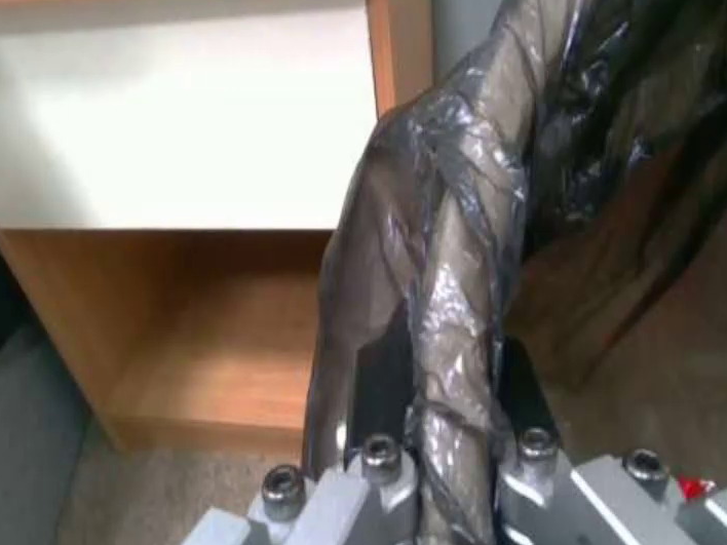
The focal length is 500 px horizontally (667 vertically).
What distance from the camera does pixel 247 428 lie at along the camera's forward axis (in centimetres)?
59.3

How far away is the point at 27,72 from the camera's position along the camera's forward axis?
1.269 ft

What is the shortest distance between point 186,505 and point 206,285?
0.234m

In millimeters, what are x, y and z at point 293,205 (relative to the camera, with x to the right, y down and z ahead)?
(-55, -39, 401)

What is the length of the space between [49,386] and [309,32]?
1.614ft

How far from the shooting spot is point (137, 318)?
663mm

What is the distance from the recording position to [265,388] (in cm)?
61.1

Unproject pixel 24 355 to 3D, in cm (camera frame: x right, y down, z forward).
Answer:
(-37.9, 7.0, 56.8)

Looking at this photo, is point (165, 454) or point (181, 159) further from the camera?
point (165, 454)

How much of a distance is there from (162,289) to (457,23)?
1.562ft

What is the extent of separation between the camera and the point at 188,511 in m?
0.596

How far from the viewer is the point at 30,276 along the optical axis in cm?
52.0

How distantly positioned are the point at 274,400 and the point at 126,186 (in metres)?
0.258

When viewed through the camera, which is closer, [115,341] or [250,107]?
[250,107]

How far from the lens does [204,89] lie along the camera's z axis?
0.364m

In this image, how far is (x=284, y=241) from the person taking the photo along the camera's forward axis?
2.527 feet

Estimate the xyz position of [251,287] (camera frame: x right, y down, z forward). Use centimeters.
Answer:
(-15.8, 1.7, 71.7)

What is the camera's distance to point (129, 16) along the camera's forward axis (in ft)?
1.130

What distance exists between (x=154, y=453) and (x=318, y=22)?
0.500 meters

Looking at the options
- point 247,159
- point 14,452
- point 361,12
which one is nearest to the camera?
point 361,12

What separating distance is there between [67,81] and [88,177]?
0.066m

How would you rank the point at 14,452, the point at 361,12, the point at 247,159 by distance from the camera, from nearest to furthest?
the point at 361,12 < the point at 247,159 < the point at 14,452

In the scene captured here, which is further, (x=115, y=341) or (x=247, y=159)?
(x=115, y=341)
